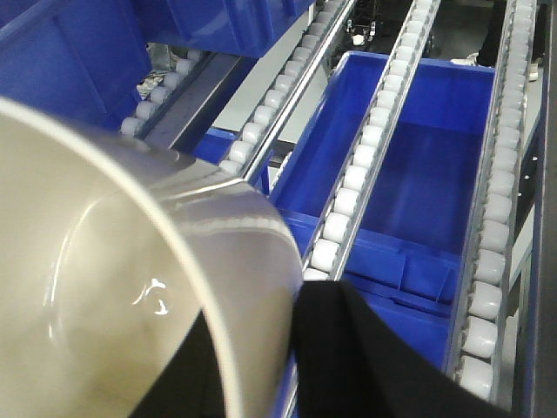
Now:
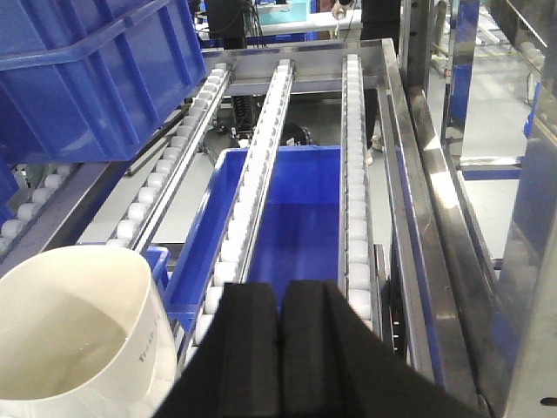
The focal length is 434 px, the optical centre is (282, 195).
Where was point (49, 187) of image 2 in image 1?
[179, 73]
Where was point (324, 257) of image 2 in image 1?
[432, 188]
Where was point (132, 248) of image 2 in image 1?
[256, 153]
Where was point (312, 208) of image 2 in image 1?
[429, 132]
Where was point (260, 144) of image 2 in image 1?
[401, 58]
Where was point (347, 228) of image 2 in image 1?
[489, 178]
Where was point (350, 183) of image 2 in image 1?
[501, 125]
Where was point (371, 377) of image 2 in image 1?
on the gripper
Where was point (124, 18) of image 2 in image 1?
out of view
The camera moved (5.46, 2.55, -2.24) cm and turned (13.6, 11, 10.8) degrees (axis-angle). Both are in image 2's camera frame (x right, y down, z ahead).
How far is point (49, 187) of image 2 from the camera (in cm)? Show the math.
Same point in image 1: (179, 73)
Lens distortion: small
With the camera's turn undone = (179, 73) rotated by (-13.6, -11, -10.8) degrees = (78, 204)
Shift in x = 78 - 49 = 29 px
Pixels from centre = 78 - 282 = -204 px
Depth = (focal length * move right - pixels from centre * move ahead) / shift = (434 * 5.46 - (-204) * (-2.24)) / 29 = (2369.64 - 456.96) / 29 = 1912.68 / 29 = 66.0 cm
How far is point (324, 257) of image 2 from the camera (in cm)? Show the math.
Same point in image 1: (432, 188)
Lens distortion: small
With the camera's turn undone = (432, 188) rotated by (-13.6, -11, -10.8) degrees = (351, 270)
Shift in x = 351 - 324 = 27 px
Pixels from centre = 351 - 282 = 69 px
Depth = (focal length * move right - pixels from centre * move ahead) / shift = (434 * 5.46 - 69 * (-2.24)) / 27 = (2369.64 - (-154.56)) / 27 = 2524.2 / 27 = 93.5 cm
